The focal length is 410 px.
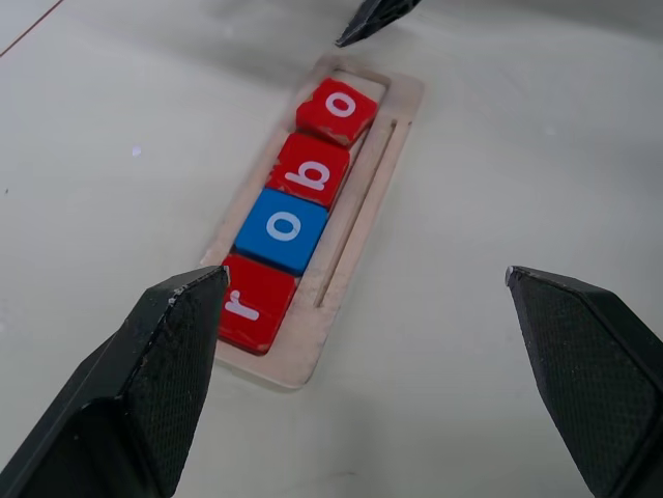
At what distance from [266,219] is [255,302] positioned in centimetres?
3.5

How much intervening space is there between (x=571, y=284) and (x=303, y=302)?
3.88 inches

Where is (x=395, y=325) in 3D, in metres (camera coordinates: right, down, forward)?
(0.024, 0.028, 0.153)

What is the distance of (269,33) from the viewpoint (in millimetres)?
223

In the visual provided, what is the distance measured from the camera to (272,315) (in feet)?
0.501

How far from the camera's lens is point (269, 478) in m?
0.130

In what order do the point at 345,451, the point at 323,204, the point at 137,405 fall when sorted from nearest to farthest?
the point at 137,405 → the point at 345,451 → the point at 323,204

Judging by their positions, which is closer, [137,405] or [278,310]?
[137,405]

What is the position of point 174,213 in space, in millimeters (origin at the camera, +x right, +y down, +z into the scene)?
(-66, -16, 173)

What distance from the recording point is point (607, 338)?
0.066 metres

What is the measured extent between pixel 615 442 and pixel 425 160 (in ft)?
0.465

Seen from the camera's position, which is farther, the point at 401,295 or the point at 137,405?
the point at 401,295

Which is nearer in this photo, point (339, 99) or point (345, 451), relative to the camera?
point (345, 451)

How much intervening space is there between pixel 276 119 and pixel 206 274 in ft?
0.430

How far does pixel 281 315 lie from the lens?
153mm

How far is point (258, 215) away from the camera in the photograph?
0.169 metres

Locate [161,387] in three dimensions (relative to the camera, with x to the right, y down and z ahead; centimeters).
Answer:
(-2.7, 2.2, 6.5)

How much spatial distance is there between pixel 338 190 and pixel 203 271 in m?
0.100

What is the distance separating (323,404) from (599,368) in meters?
0.093

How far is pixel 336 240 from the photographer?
17.1cm

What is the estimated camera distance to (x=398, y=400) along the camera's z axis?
14.2 centimetres

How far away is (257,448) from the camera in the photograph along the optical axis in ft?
0.436

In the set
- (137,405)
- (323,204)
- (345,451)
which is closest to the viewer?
(137,405)
